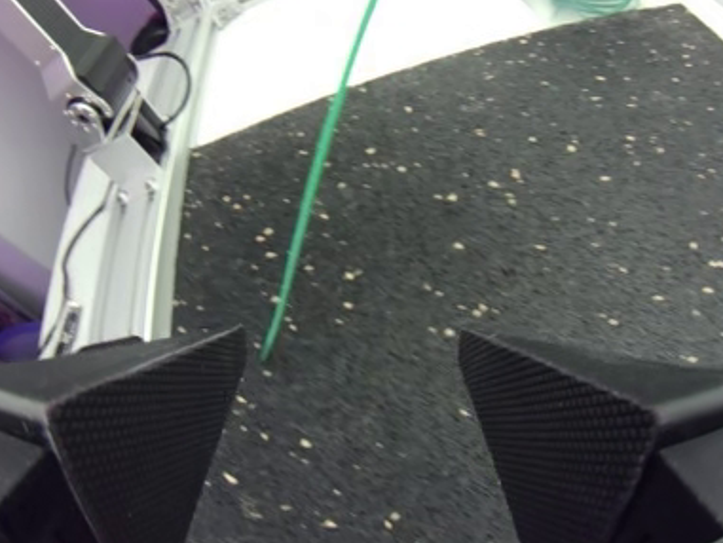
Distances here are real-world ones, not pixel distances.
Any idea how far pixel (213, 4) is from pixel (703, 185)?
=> about 0.705m
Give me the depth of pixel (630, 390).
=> about 0.056m
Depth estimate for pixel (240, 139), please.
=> about 0.408m
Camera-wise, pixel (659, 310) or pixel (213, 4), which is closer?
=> pixel (659, 310)
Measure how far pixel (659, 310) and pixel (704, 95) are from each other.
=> about 0.213m
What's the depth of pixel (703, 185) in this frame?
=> about 0.234m
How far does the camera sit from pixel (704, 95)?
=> about 0.262m
